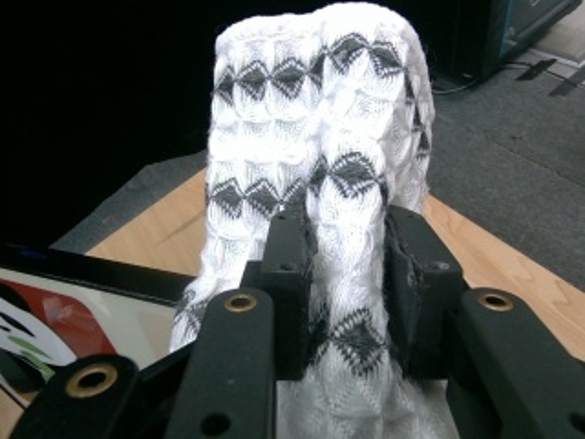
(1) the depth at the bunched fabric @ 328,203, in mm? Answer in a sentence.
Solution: Along the camera's viewing axis, the bunched fabric @ 328,203 is 89 mm out.
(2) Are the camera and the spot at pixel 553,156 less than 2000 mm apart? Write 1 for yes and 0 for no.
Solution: 1
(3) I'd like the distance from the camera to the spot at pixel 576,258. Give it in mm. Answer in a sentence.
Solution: Relative to the camera, the spot at pixel 576,258 sits at a depth of 1020 mm.
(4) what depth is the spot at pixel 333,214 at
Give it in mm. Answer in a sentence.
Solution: From the lens, the spot at pixel 333,214 is about 88 mm away.
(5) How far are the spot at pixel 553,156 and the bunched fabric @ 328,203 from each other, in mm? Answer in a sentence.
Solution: A straight line from the spot at pixel 553,156 to the bunched fabric @ 328,203 would be 1412 mm long.
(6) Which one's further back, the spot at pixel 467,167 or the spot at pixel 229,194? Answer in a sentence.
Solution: Of the spot at pixel 467,167 and the spot at pixel 229,194, the one with the larger depth is the spot at pixel 467,167.
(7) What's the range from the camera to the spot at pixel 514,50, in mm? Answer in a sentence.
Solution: The scene depth at the spot at pixel 514,50 is 1461 mm.
